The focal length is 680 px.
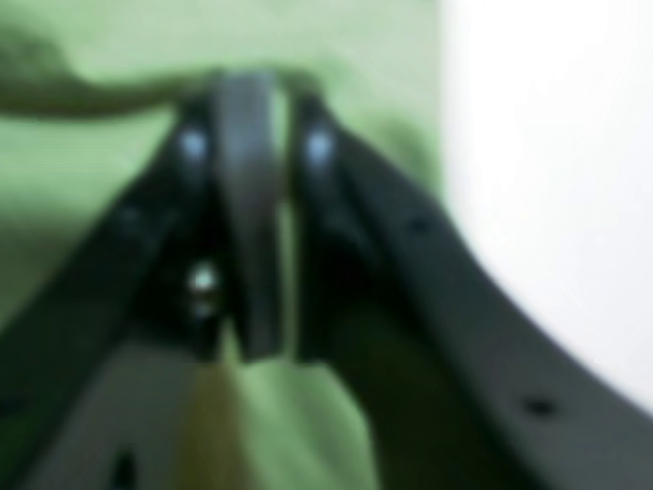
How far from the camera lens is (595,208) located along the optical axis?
7.81 inches

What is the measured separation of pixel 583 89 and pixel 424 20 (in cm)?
5.2

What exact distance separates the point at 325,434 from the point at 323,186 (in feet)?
0.307

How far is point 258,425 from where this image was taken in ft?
0.541

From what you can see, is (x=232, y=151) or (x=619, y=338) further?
(x=619, y=338)

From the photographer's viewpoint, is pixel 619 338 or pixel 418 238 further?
pixel 619 338

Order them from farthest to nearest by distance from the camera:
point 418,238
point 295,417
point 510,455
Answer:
point 295,417 > point 418,238 > point 510,455

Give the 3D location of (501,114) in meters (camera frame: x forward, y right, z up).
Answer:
(0.192, 0.049, 0.037)

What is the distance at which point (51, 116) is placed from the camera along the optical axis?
159 millimetres

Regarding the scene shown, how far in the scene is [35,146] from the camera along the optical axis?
6.09 inches

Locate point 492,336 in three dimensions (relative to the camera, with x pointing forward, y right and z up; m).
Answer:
(0.069, 0.016, -0.009)

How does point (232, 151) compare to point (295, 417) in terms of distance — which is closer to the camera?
point (232, 151)

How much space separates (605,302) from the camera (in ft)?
0.645

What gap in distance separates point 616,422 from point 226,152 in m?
0.058

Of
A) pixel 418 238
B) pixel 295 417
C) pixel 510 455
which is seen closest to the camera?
pixel 510 455

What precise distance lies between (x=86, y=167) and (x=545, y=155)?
124 millimetres

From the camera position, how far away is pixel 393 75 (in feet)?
0.600

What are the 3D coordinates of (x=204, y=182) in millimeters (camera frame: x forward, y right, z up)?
(95, -17, 9)

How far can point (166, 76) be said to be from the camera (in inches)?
6.46

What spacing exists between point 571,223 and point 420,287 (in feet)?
0.442

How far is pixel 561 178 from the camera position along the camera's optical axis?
0.643 feet

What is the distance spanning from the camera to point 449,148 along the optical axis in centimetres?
18.6
